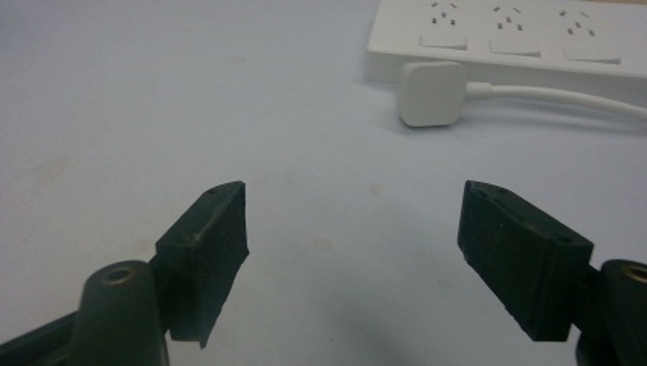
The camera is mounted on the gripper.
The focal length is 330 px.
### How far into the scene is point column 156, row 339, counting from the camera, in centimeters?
About 5.2 cm

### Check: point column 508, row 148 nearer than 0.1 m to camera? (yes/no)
No

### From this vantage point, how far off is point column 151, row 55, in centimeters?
About 26.6 cm

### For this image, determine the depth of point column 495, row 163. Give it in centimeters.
About 18.8 cm

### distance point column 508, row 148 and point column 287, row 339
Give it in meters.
About 0.162 m

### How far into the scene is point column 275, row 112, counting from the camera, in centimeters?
About 22.0 cm

